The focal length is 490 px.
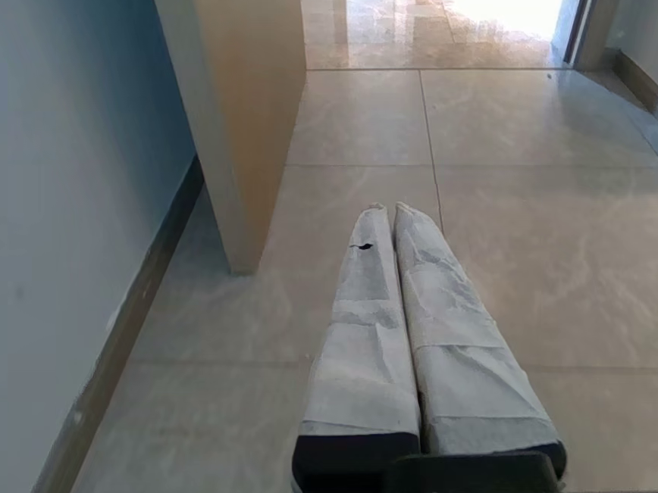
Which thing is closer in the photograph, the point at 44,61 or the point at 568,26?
the point at 44,61

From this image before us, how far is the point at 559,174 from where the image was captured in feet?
4.082

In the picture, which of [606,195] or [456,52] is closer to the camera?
[606,195]

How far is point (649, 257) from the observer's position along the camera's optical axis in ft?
3.330

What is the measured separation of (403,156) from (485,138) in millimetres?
252

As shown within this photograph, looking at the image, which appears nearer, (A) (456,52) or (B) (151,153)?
(B) (151,153)

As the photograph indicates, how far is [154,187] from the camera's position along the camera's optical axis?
102.9 cm

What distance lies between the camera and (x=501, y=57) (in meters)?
1.793

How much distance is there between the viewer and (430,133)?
4.648ft

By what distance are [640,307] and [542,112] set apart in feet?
2.550

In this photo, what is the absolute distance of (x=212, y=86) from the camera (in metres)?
0.754

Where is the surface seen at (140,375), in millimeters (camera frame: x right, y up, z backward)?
(-326, -224, -870)

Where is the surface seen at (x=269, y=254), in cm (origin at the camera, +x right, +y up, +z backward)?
(-12.7, -1.8, -108.0)

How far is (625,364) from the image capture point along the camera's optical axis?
0.832m

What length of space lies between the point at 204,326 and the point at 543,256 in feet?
2.327

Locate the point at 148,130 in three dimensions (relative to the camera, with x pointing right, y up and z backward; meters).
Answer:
(-0.361, 0.232, -1.004)

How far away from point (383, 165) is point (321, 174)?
169mm

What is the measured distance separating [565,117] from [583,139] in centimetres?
13.0

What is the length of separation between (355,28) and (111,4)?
55.50 inches

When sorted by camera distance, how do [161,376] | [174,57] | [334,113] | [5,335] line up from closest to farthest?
[5,335] < [174,57] < [161,376] < [334,113]

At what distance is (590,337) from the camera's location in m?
0.876

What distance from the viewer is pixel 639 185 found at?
3.923ft

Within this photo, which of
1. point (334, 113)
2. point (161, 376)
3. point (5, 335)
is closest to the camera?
point (5, 335)
